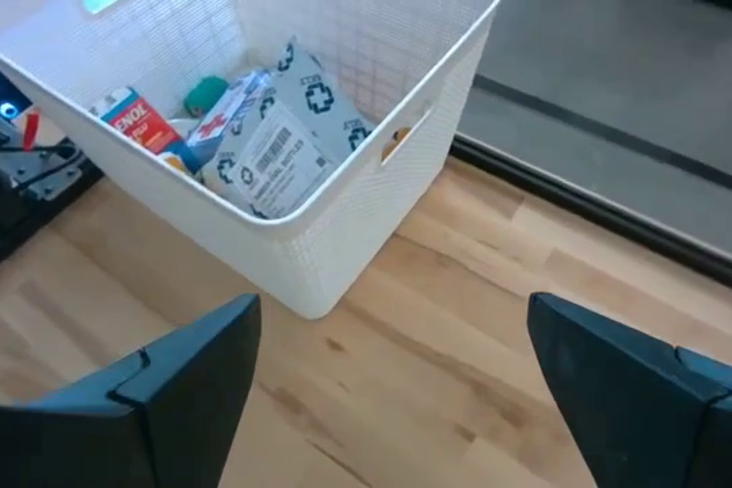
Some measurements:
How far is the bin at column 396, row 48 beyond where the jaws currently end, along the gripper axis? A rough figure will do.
42 cm
